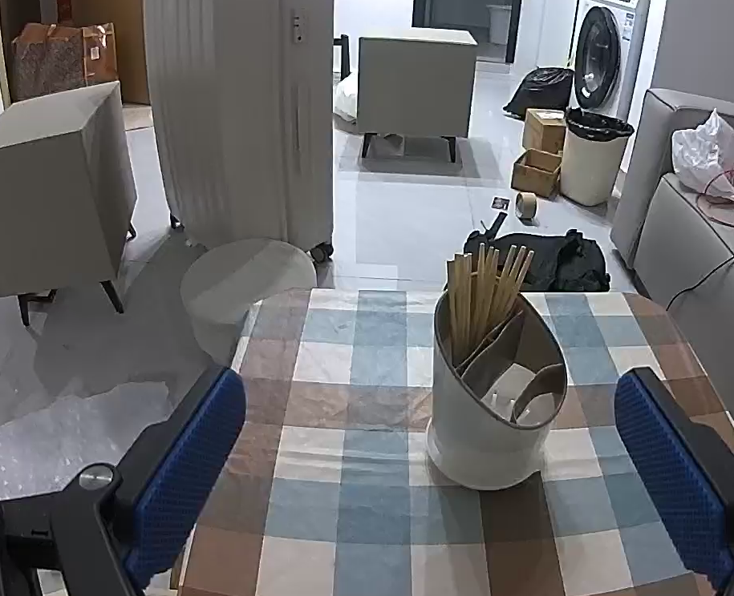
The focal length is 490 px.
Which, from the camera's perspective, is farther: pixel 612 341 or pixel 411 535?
pixel 612 341

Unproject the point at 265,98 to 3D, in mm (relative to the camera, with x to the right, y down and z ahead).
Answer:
(-213, -393, 924)

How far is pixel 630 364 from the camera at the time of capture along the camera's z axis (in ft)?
1.79

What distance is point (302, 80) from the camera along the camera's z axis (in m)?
0.95

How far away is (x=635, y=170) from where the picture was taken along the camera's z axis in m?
1.15

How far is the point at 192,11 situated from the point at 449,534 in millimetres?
973

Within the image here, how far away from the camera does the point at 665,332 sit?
589mm

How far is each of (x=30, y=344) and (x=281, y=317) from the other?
83.0 centimetres

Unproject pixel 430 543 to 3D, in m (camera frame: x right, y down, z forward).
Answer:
(0.049, 0.214, 0.388)

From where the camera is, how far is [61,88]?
75.65 inches

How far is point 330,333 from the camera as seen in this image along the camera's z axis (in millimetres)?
601

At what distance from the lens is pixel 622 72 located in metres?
1.55

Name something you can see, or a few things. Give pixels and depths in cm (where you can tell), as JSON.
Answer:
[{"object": "white utensil holder", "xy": [497, 410]}, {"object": "checked tablecloth", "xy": [349, 578], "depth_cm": 36.3}, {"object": "pale suitcase", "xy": [241, 98], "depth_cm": 90.2}]

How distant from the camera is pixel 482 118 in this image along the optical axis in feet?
7.53

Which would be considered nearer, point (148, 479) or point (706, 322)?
point (148, 479)

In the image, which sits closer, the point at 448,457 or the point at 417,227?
the point at 448,457

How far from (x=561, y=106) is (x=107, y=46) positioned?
230.4 centimetres

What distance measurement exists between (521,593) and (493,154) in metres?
1.84
